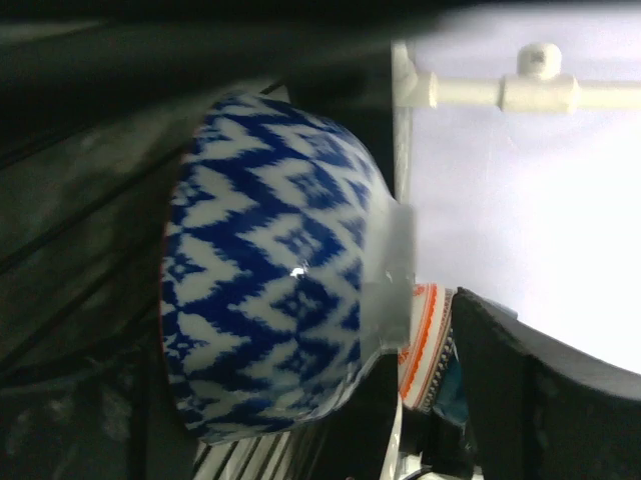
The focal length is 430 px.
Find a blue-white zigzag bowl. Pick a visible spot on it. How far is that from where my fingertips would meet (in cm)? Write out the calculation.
Where the fingertips would meet: at (337, 293), depth ≈ 14.9 cm
Blue-white zigzag bowl: at (286, 262), depth ≈ 9.2 cm
Forward = object depth − fingertip depth = 9.2 − 14.9 = -5.7 cm
Right of the fingertips ≈ -0.8 cm
Down from the fingertips ≈ -1.3 cm
Straight-line distance = √(forward² + right² + down²) = √((-5.7)² + (-0.8)² + (-1.3)²) = 5.9 cm
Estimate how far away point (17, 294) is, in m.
0.115
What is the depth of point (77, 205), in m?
0.129
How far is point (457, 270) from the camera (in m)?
0.732
